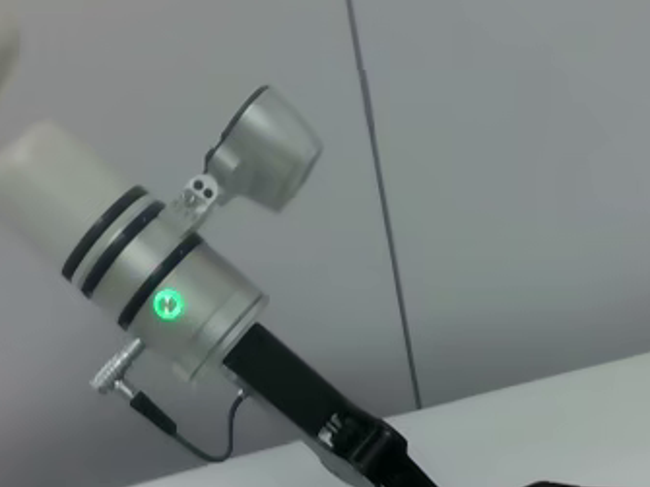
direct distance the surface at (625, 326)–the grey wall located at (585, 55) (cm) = 21.2
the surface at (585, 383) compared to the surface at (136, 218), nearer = surface at (136, 218)
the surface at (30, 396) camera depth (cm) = 83.8
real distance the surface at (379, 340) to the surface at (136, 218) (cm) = 37.1
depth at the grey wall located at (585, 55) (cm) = 84.0
